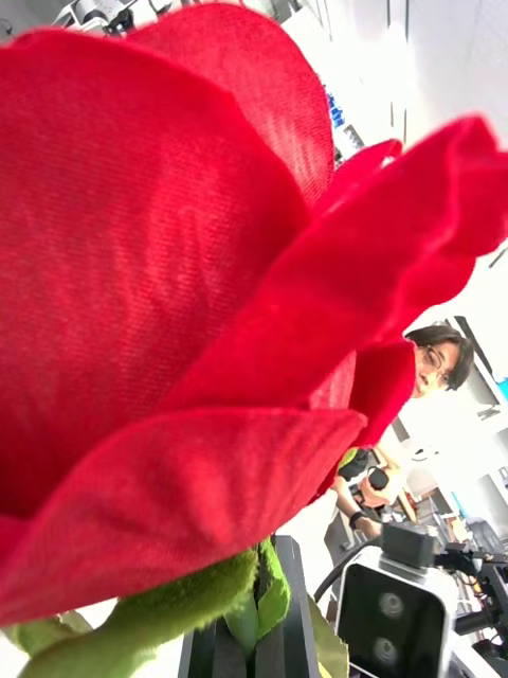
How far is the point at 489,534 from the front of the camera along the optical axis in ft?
14.020

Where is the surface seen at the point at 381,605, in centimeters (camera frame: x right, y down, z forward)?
(5.7, 11.7, 18.1)

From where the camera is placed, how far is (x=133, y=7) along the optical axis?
83.88 inches

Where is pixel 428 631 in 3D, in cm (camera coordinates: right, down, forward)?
(7.2, 12.0, 16.9)

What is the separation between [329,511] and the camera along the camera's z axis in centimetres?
74.8

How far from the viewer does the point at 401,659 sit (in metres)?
0.172

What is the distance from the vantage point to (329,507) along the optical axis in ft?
2.471

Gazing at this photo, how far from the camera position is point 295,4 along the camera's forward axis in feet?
17.421

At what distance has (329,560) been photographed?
3.031 feet

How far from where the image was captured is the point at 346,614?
7.52 inches

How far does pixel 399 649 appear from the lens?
0.568ft
